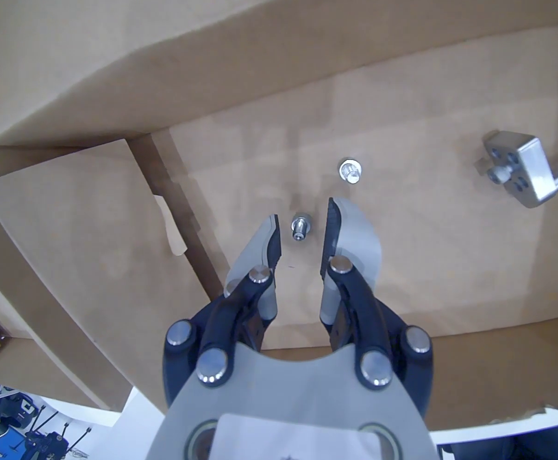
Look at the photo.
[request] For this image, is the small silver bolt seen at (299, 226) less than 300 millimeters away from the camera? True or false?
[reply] true
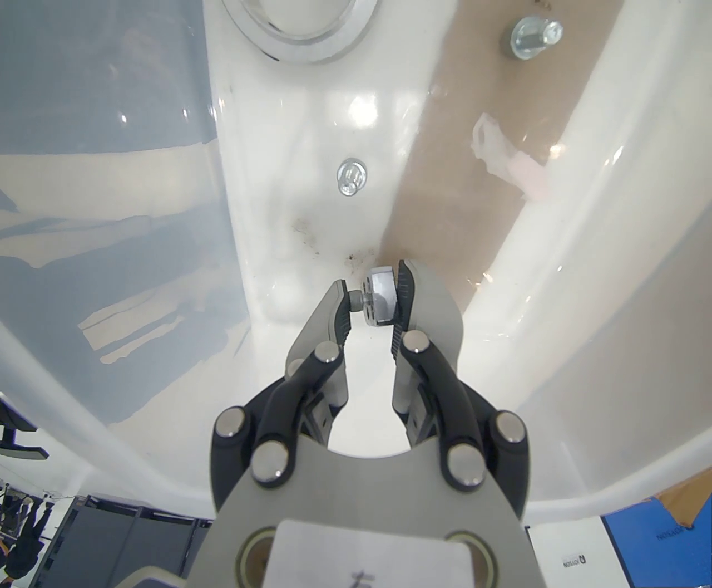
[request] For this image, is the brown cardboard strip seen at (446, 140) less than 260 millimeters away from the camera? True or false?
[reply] true
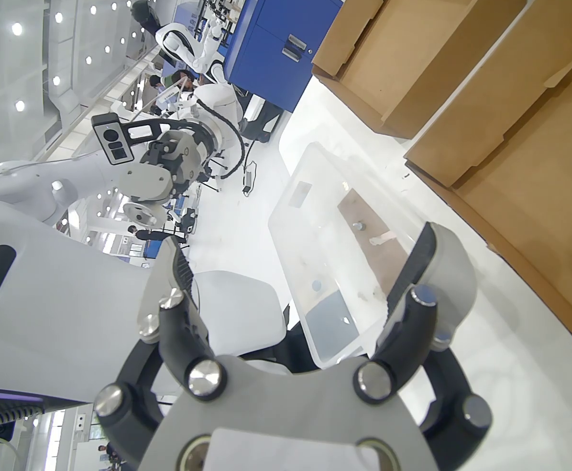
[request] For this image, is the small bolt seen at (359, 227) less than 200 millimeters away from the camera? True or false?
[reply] false
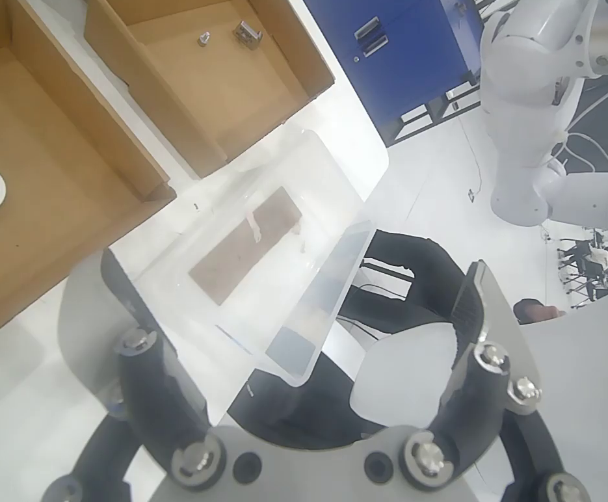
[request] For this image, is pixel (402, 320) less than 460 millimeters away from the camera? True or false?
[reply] false
